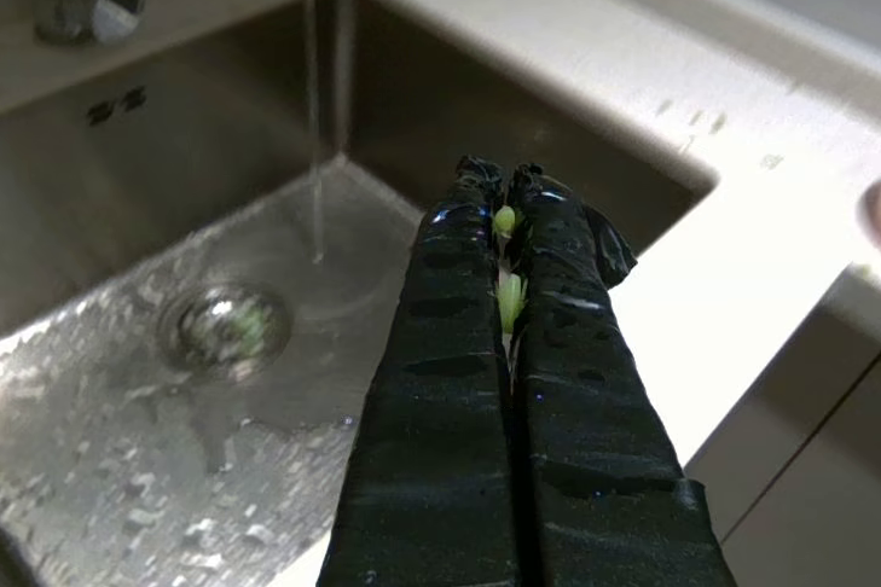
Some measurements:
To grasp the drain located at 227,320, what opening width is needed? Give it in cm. approx. 11.2 cm
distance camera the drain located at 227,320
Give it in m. approx. 0.721 m
